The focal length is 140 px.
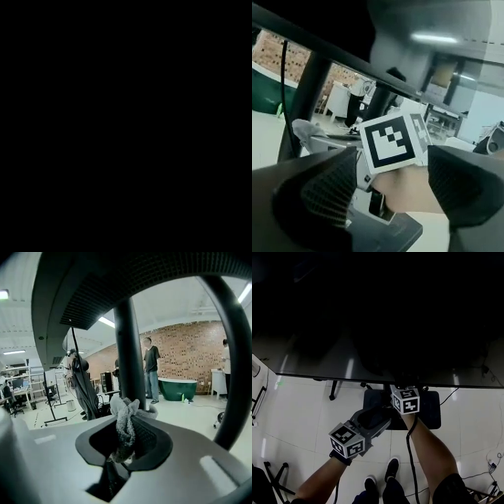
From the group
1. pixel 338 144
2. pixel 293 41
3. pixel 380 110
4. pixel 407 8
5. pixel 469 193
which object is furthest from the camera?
pixel 380 110

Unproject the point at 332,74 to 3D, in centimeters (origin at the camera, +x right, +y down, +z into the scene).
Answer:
(-106.7, -113.2, 297.4)

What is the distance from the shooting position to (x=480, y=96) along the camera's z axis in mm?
2891

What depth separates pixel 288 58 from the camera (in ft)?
7.170

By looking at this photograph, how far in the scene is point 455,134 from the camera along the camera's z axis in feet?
10.818

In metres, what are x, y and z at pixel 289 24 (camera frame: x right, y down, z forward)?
(-0.077, -0.076, 0.083)

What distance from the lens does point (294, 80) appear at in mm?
2480

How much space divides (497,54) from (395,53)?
12.884 feet

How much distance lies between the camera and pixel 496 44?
219.5cm

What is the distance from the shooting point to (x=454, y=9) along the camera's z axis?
0.212 meters

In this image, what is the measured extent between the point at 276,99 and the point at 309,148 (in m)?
2.334

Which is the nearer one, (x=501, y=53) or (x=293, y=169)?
(x=293, y=169)

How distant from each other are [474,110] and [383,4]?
3.749 metres

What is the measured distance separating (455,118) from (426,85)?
11.683 ft

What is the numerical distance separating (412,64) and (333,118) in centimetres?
303.4

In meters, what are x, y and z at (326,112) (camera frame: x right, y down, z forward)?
(-1.221, -0.273, 3.249)

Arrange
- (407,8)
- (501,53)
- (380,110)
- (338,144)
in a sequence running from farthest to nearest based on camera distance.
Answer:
(501,53) → (380,110) → (338,144) → (407,8)

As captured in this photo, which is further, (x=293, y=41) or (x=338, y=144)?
(x=338, y=144)

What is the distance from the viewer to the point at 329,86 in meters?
3.067

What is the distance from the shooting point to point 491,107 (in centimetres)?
274.3

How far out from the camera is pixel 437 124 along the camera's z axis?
3.569 metres

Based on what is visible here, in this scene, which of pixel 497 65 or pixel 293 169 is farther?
pixel 497 65

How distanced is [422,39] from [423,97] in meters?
0.119
